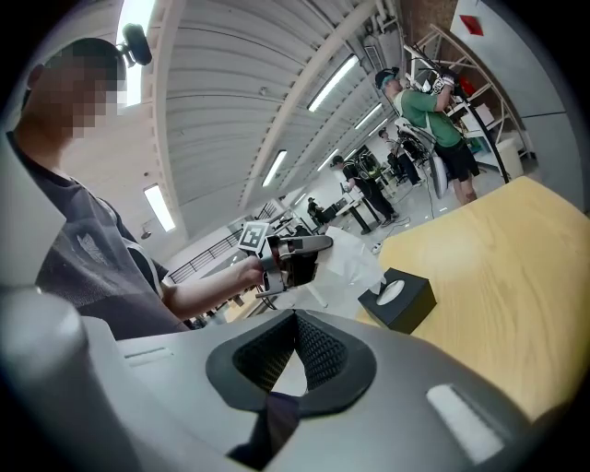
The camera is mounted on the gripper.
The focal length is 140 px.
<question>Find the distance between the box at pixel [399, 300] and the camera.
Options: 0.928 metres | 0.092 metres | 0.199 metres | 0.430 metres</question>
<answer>0.199 metres</answer>
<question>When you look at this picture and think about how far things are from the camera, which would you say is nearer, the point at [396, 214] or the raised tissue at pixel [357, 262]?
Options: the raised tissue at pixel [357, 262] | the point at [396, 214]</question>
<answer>the raised tissue at pixel [357, 262]</answer>
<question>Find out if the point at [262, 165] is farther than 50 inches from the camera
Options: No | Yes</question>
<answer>Yes</answer>
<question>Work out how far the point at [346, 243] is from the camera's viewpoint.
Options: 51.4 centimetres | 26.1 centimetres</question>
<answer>26.1 centimetres</answer>
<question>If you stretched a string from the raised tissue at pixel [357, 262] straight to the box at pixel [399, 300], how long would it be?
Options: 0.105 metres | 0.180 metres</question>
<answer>0.105 metres</answer>
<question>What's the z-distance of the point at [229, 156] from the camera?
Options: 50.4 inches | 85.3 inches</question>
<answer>85.3 inches</answer>
